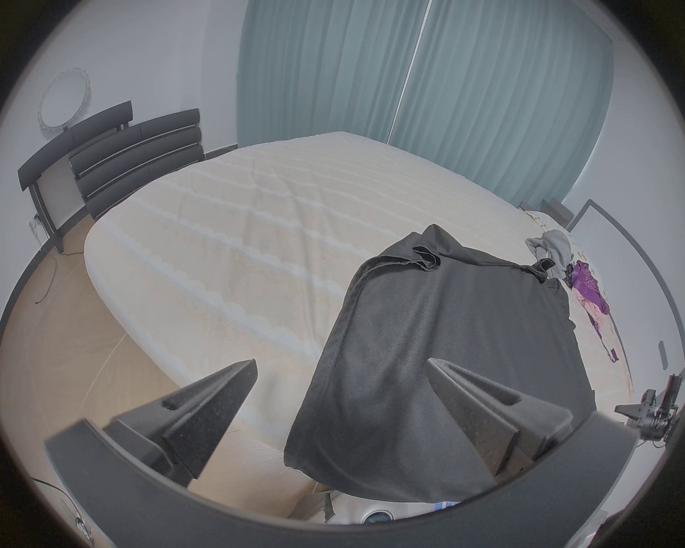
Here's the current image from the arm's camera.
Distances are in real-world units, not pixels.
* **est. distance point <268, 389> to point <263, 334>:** 4.9 centimetres.
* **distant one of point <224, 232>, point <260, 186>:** Point <260, 186>.
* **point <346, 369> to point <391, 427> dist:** 6.5 centimetres.
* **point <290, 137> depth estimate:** 154.9 centimetres.
